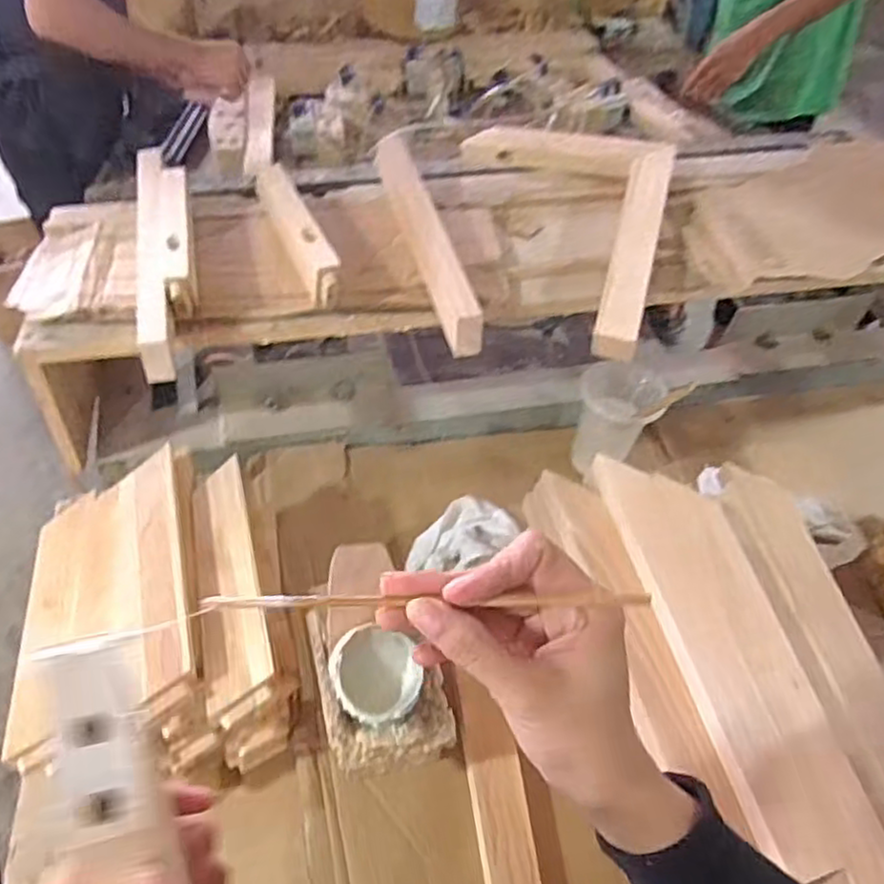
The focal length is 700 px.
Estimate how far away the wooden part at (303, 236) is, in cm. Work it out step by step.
Endpoints: (261, 167), (334, 302)
Physical size ~ 19.0 cm
Size in the image = sqrt((334 - 261)**2 + (302 - 167)**2) = 153 px
Distance from the camera = focal length * physical size / size in the image = 700 * 19.0 / 153 = 86.9 cm
